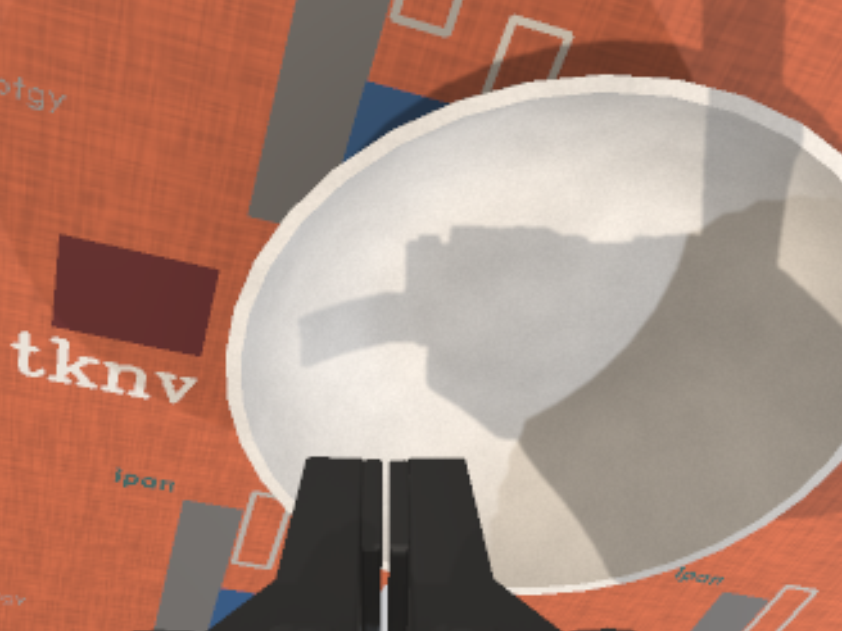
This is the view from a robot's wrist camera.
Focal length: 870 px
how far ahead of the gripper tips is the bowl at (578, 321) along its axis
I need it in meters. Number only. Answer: 0.087
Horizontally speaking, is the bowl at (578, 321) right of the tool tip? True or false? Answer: True
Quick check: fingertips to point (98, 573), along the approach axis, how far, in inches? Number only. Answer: 3.5
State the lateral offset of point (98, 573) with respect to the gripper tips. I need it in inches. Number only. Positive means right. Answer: -3.6
